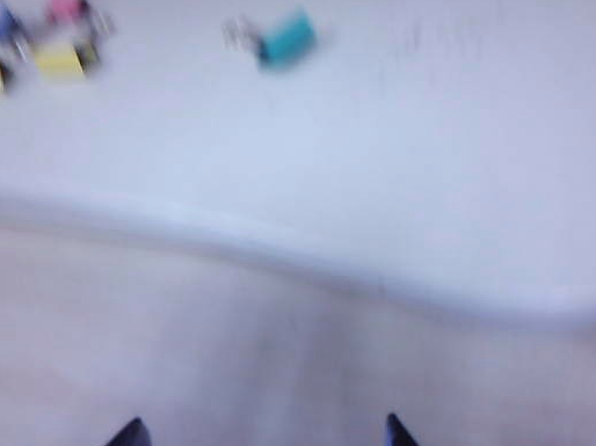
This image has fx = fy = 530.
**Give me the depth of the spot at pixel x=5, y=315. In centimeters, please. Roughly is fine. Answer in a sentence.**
The camera is separated from the spot at pixel x=5, y=315 by 25 cm.

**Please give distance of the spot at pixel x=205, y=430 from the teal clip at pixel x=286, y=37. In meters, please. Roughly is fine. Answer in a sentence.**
The teal clip at pixel x=286, y=37 lies at a distance from the spot at pixel x=205, y=430 of about 0.16 m.

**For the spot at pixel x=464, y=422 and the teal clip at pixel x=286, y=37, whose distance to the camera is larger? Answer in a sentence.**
From the camera's viewpoint, the farther of the spot at pixel x=464, y=422 and the teal clip at pixel x=286, y=37 is the teal clip at pixel x=286, y=37.

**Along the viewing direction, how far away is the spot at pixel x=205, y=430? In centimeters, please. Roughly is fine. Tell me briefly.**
The spot at pixel x=205, y=430 sits 19 cm from the camera.

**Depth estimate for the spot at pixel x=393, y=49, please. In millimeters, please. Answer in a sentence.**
From where the picture was taken, the spot at pixel x=393, y=49 is about 223 mm away.

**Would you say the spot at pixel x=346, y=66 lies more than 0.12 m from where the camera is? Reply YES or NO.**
YES.

